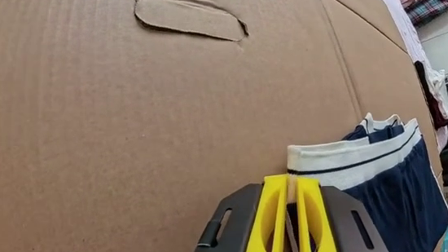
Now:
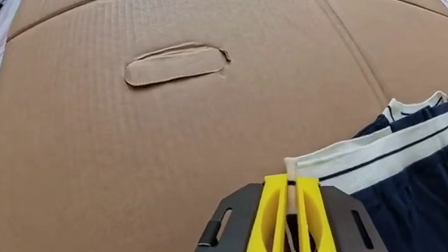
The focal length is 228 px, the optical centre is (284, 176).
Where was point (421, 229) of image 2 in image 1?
[382, 228]
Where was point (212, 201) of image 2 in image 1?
[224, 179]
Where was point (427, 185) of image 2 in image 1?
[387, 192]
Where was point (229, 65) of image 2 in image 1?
[247, 39]
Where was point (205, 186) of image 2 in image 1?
[218, 162]
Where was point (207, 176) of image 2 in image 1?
[221, 151]
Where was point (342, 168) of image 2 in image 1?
[336, 165]
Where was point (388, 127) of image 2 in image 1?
[367, 137]
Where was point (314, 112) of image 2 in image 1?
[312, 109]
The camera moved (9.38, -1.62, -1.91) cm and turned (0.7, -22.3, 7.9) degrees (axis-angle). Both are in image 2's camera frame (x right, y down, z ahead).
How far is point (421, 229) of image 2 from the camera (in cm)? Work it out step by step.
Match in image 1: (382, 228)
Lens distortion: too large to triangulate
Depth by eye ~ 26.5 cm
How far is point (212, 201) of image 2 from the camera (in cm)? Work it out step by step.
Match in image 1: (224, 179)
Lens distortion: small
Without the rotation = (224, 179) rotated by (-0.7, 22.3, -7.9) degrees = (315, 184)
Parallax in x = 315 - 212 = 103 px
Pixels from centre = 315 - 284 = 31 px
Depth = (focal length * move right - pixels from centre * move ahead) / parallax = (228 * 9.38 - 31 * (-1.91)) / 103 = (2138.64 - (-59.21)) / 103 = 2197.85 / 103 = 21.3 cm
